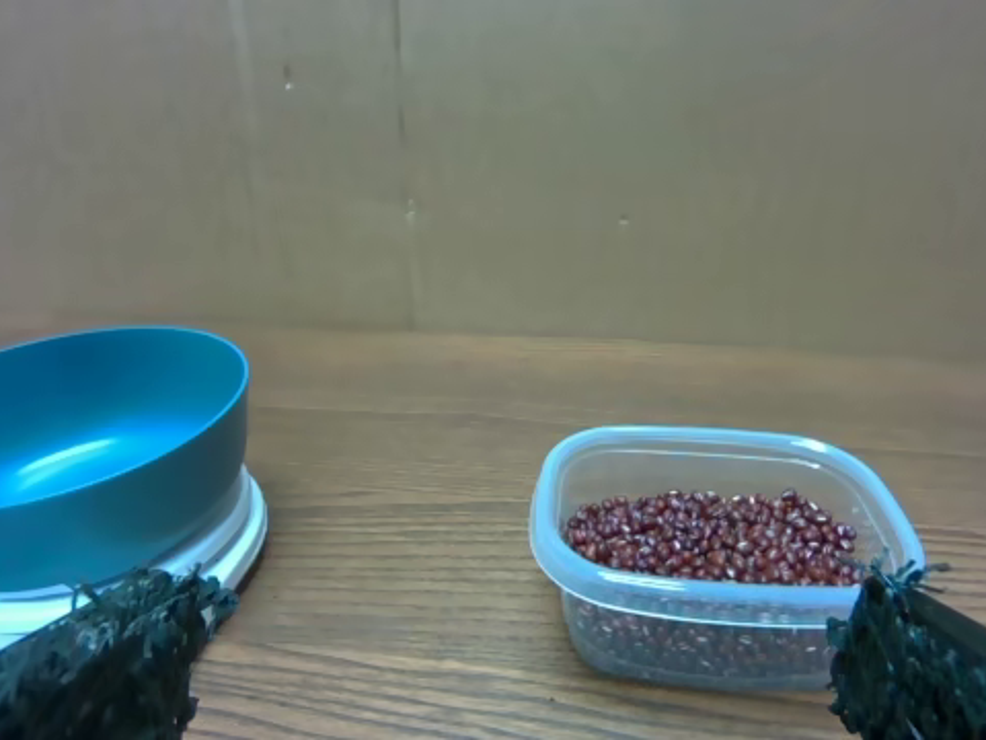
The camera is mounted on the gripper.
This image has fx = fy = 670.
The lateral offset of the scale at (206,553) from the gripper fingertips is 15.7 centimeters to the left.
Distance from the claw tips to the beans at (713,529) is estimated at 24.8 centimeters.
To line up with the bowl at (64,445), the gripper must shift left.
In the gripper's forward direction, the gap from the tips to the scale at (206,553) measures 17.9 centimeters.
